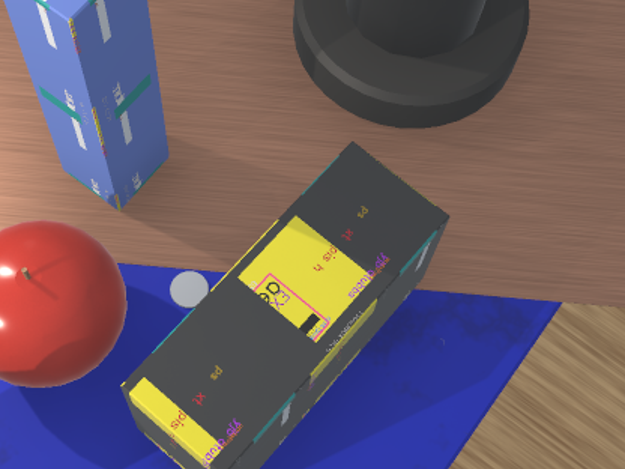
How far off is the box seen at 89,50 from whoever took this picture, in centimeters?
The z-distance from the camera to the box seen at 89,50 is 45.6 cm.
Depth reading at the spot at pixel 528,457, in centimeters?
Measured from the camera, the spot at pixel 528,457 is 137.1 cm away.
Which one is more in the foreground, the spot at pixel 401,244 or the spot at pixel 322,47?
When the spot at pixel 401,244 and the spot at pixel 322,47 are compared by distance to the camera, the closer is the spot at pixel 401,244.
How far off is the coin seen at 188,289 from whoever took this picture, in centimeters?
The camera sees the coin seen at 188,289 at a depth of 58.6 cm.
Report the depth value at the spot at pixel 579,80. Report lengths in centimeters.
The spot at pixel 579,80 has a depth from the camera of 65.0 cm.
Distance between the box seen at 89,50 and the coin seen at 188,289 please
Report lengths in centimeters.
Between the box seen at 89,50 and the coin seen at 188,289, the distance is 17.0 cm.
